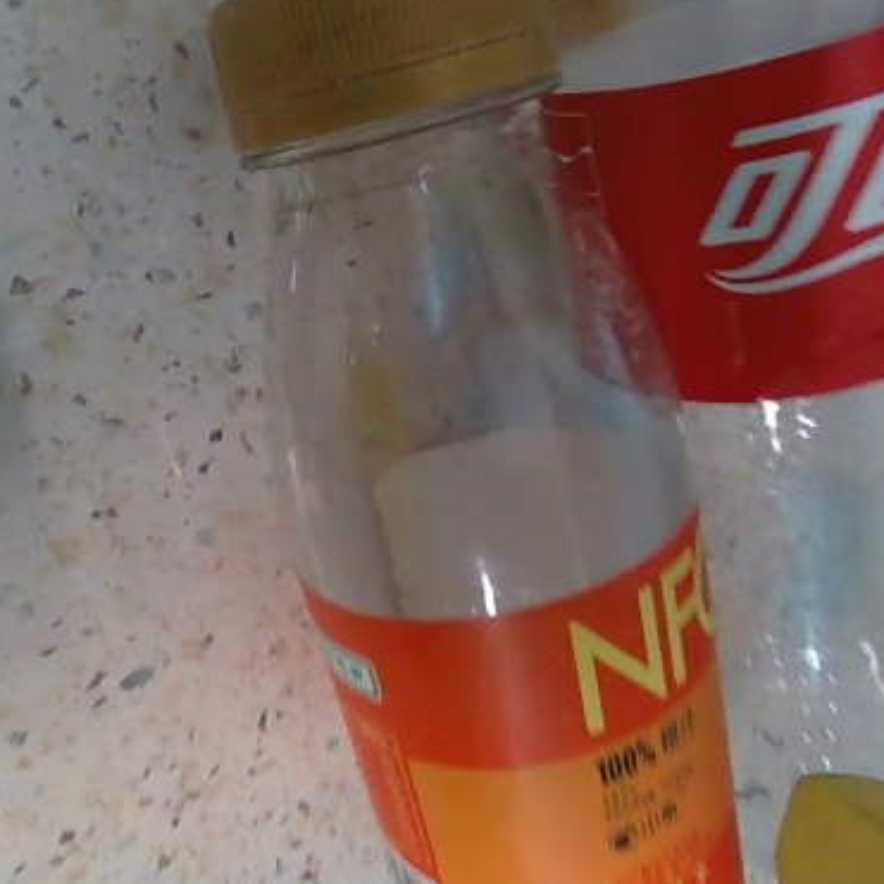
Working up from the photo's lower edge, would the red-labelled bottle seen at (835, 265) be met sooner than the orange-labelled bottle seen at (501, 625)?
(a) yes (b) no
b
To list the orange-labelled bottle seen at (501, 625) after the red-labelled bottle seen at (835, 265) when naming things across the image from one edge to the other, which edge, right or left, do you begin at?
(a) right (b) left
a
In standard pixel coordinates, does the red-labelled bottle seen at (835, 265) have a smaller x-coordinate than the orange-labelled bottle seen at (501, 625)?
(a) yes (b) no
b
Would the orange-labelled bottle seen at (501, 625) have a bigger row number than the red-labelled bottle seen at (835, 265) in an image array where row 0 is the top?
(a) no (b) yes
b
